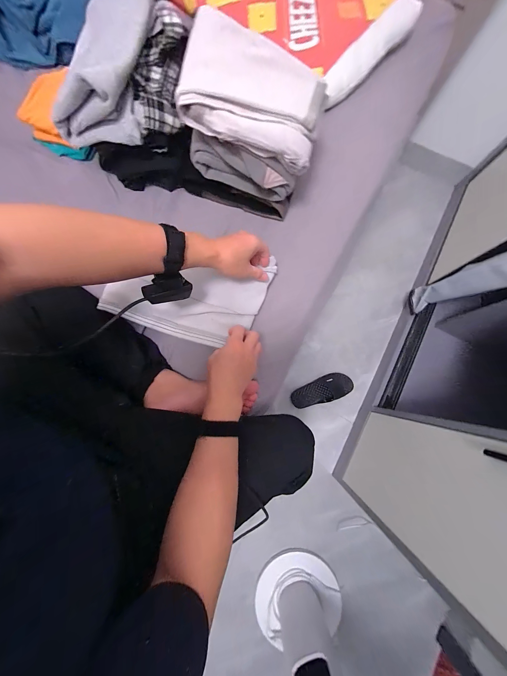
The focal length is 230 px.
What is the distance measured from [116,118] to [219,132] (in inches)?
7.82

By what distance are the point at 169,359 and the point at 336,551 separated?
2.931ft

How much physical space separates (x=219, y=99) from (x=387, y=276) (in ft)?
3.07

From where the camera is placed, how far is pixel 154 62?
1.426 ft

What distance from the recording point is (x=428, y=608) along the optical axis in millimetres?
809

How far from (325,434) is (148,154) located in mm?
1009

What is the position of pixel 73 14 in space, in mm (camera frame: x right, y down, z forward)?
(-412, -743, 538)

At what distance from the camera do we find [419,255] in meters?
1.08

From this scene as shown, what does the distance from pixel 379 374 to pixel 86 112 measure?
3.579 feet

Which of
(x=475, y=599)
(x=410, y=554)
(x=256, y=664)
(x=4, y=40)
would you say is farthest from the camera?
(x=256, y=664)

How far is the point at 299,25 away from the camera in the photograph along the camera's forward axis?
1.839 ft

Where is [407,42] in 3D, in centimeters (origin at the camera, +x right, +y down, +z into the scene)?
(40.0, -76.9, 61.0)

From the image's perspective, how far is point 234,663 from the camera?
775mm

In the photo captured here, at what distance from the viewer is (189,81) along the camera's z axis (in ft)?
1.19

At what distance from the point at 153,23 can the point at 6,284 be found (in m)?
0.57

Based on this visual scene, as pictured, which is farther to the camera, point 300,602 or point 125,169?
point 300,602

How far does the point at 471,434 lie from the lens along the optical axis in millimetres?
466

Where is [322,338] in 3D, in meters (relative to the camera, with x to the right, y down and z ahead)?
(0.306, 0.001, 1.035)

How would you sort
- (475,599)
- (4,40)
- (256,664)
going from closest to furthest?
(475,599)
(4,40)
(256,664)

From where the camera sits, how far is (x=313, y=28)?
55.6 cm

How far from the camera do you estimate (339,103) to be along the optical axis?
0.59 metres

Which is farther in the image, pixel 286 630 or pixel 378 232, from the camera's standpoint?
pixel 378 232
